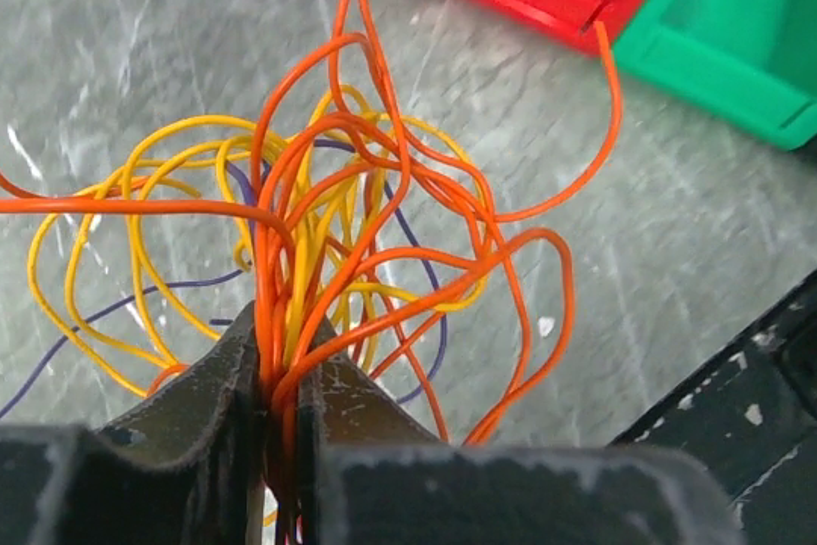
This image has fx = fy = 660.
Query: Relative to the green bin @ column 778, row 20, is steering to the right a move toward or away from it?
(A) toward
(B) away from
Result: A
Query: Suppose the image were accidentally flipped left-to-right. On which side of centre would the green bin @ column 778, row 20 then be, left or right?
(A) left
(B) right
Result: A
